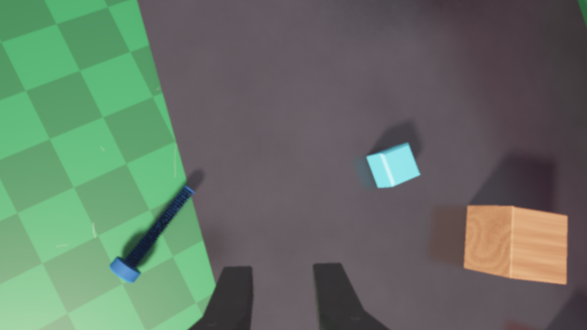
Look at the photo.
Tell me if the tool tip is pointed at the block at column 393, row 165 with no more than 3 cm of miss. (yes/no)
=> no
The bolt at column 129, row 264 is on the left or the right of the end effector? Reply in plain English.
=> It's left for the bolt at column 129, row 264.
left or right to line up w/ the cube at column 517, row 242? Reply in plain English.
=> Easy: right.
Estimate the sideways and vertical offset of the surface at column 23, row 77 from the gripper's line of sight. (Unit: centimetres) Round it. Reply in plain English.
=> Just 14 cm to the left and 5 cm up.
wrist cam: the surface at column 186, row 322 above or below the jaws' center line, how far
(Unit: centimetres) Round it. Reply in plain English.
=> Offset is 8 cm down.
